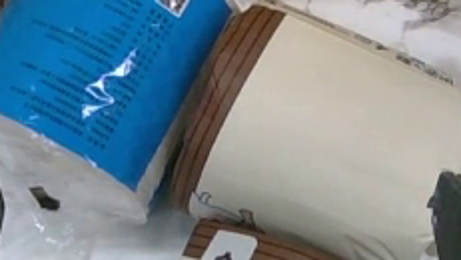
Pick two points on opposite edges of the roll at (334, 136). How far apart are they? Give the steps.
Real size ≈ 8.9 cm
Edges: (299, 239), (368, 41)
Apparent size = √((368 - 299)² + (239 - 41)²) = 210 px
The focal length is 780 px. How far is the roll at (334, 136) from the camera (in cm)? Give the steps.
Distance = focal length × real size / apparent size = 780 × 8.9 / 210 = 33.1 cm
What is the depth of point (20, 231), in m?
0.403
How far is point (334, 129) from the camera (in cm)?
31.4
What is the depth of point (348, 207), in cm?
31.1
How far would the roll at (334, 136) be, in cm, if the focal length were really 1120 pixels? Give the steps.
Distance = focal length × real size / apparent size = 1120 × 8.9 / 210 = 47.5 cm
